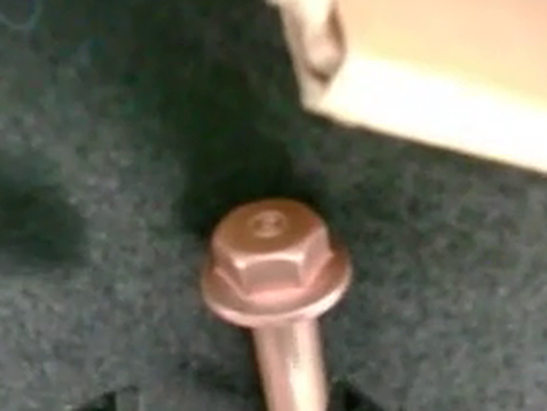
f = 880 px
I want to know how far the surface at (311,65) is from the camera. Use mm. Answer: 80 mm.
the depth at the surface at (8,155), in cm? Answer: 12.7 cm.
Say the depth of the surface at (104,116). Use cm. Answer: 12.6 cm.
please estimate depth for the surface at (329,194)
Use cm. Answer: 13.3 cm.
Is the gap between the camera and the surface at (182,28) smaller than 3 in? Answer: No.
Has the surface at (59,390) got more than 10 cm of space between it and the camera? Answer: Yes.
